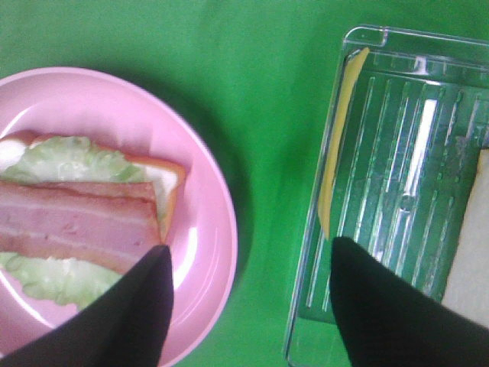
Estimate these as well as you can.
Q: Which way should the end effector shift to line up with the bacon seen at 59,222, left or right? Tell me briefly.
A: Looks like left.
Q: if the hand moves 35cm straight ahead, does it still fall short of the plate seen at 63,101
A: no
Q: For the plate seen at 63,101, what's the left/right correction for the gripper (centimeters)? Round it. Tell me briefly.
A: Around 12cm left.
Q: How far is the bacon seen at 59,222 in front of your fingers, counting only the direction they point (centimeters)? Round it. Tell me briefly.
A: 12cm or so.
